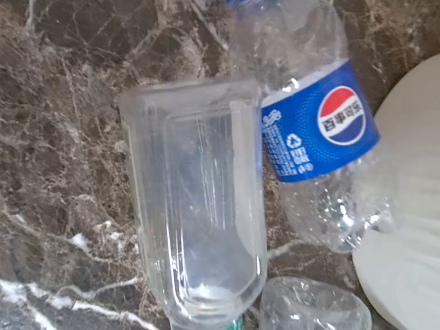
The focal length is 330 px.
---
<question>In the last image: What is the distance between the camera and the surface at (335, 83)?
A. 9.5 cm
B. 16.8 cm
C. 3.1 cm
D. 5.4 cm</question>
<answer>B.</answer>
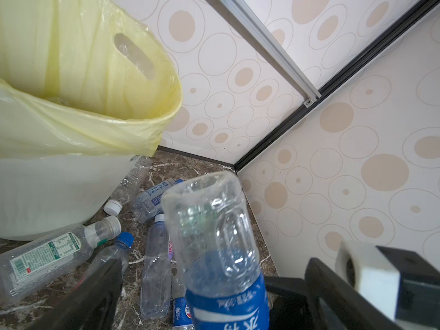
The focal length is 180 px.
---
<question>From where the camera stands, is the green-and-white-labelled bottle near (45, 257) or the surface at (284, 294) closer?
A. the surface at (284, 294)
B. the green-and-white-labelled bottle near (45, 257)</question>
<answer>A.</answer>
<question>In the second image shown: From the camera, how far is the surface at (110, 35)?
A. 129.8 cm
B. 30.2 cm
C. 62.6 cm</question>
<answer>B.</answer>
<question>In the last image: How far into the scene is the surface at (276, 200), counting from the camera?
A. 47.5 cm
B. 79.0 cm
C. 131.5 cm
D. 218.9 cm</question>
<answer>B.</answer>
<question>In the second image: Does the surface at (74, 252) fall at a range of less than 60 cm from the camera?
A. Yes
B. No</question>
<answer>A.</answer>
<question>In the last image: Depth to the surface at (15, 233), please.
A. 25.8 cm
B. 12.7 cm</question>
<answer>A.</answer>
